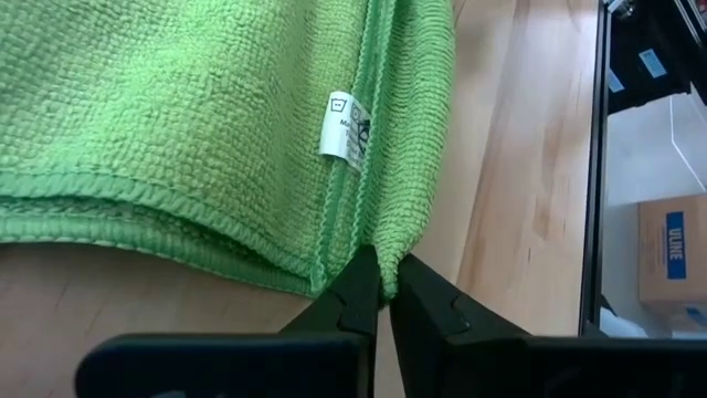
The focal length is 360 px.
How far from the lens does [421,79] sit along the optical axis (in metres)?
0.124

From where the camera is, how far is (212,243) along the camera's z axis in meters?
0.089

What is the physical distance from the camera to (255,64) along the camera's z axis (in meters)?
0.096

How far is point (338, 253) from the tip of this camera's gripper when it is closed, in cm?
1.6

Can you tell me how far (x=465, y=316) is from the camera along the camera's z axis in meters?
0.065

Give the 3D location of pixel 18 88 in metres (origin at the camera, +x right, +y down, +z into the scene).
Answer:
(-0.073, -0.024, 0.076)

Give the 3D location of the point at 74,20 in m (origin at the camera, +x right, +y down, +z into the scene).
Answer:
(-0.067, -0.043, 0.085)

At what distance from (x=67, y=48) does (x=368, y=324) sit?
0.305 ft

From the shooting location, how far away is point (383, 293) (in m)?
0.092

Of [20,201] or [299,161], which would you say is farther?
[299,161]

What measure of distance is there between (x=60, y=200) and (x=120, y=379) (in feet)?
0.179

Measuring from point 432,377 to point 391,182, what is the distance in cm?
6.3

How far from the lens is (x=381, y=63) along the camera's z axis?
12.6 cm

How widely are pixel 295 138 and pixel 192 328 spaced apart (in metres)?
0.060

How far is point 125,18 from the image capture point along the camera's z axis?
9.1 centimetres

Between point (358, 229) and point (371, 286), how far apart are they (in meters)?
0.034

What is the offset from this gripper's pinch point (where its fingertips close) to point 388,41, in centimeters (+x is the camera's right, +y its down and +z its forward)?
(0.1, -7.7, 1.8)

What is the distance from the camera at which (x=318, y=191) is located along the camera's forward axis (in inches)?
4.46

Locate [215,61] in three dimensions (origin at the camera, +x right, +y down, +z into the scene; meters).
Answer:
(-0.036, -0.036, 0.090)

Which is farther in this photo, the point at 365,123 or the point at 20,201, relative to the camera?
the point at 365,123

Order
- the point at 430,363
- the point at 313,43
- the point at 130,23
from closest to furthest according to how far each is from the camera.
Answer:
the point at 430,363 → the point at 130,23 → the point at 313,43

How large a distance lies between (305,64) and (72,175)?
0.073 meters

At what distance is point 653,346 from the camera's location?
35mm

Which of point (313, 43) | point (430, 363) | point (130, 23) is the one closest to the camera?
point (430, 363)
